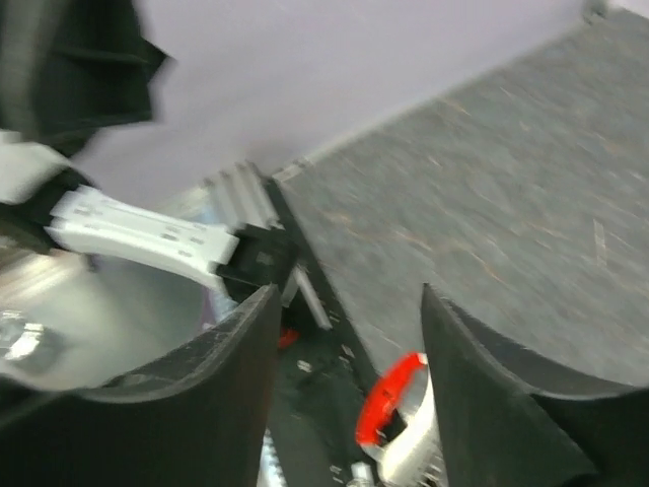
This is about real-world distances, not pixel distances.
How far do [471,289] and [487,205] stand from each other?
0.14m

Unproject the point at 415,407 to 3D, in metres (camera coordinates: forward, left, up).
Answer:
(0.463, -0.098, -0.176)

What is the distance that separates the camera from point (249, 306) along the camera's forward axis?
0.13 meters

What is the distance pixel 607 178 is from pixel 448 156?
22.0 cm

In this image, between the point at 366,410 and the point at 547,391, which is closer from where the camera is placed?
the point at 547,391

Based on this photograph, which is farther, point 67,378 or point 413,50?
point 413,50

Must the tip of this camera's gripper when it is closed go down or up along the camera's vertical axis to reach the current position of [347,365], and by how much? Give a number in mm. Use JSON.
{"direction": "down", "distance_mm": 126}

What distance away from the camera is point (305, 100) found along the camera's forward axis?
0.73 m

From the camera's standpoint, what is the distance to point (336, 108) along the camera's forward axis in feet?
2.50

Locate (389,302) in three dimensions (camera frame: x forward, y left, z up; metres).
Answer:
(0.543, -0.083, -0.074)

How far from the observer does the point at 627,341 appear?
17.21 inches

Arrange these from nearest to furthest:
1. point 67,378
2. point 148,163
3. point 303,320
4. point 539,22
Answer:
point 303,320
point 67,378
point 148,163
point 539,22

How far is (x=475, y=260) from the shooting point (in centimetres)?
54.3

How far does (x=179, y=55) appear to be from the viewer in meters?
0.61

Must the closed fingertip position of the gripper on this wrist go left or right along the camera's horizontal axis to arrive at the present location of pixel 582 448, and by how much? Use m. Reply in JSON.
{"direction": "right", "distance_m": 0.022}

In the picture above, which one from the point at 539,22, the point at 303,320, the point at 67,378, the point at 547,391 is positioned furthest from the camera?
the point at 539,22

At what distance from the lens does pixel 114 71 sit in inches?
6.64

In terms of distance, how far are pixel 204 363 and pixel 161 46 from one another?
609 mm

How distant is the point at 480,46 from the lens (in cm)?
78.1

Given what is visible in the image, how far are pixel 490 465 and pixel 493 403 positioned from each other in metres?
0.01

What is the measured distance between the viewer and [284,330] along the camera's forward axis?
545 millimetres

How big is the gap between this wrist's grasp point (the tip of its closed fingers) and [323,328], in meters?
0.41

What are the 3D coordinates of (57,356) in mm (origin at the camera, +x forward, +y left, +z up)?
(637, 373, -159)

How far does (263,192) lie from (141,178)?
0.641 ft

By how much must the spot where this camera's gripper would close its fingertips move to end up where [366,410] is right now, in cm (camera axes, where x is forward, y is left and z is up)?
(31.8, -3.7, -16.2)

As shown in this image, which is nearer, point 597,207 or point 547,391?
point 547,391

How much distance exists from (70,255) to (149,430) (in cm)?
80.3
